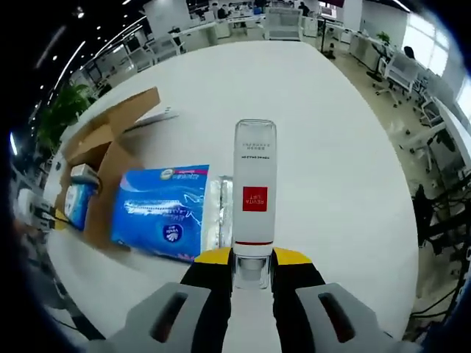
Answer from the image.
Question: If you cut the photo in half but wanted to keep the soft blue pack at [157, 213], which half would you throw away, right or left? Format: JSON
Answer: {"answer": "right"}

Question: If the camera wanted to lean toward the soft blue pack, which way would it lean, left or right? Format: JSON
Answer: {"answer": "left"}

